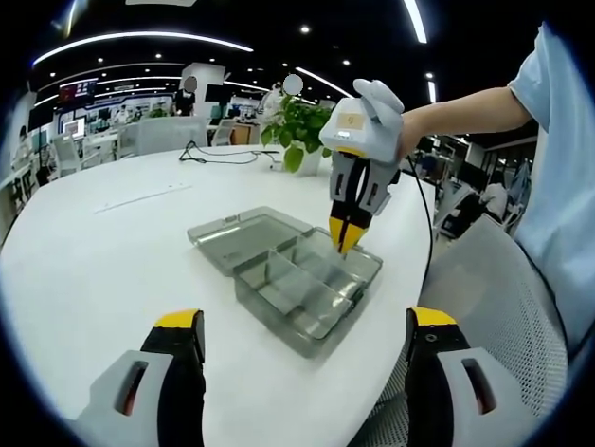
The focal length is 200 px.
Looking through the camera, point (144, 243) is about 25 centimeters away.
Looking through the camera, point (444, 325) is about 7 centimeters away.
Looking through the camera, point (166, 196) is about 41 centimeters away.
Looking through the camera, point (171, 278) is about 22 centimeters away.
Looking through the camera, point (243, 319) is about 19 centimeters away.
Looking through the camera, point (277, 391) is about 13 centimeters away.
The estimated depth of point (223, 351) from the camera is 15 centimeters.
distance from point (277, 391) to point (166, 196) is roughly 46 centimeters
